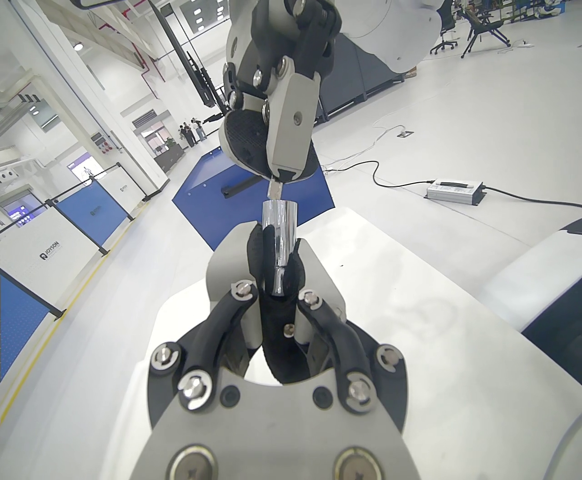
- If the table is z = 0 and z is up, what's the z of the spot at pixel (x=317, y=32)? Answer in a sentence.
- Measured up from the table, the spot at pixel (x=317, y=32) is at 330 mm.
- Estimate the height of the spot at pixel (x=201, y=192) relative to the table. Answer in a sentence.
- The spot at pixel (x=201, y=192) is 196 mm above the table.
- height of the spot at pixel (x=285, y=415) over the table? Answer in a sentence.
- Measured up from the table, the spot at pixel (x=285, y=415) is at 251 mm.
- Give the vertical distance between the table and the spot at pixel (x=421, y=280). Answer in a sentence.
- Relative to the table, the height of the spot at pixel (x=421, y=280) is 0 mm.
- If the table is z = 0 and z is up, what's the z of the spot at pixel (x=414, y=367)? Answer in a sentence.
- Relative to the table, the height of the spot at pixel (x=414, y=367) is 0 mm.
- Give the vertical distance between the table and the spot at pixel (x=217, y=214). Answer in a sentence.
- Measured up from the table, the spot at pixel (x=217, y=214) is at 118 mm.
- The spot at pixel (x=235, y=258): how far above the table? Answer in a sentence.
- Measured up from the table, the spot at pixel (x=235, y=258) is at 262 mm.
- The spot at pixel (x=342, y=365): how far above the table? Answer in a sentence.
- Relative to the table, the height of the spot at pixel (x=342, y=365) is 245 mm.
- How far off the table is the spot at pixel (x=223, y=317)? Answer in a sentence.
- Measured up from the table, the spot at pixel (x=223, y=317) is at 260 mm.
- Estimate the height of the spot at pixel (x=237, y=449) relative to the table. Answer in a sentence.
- Relative to the table, the height of the spot at pixel (x=237, y=449) is 256 mm.
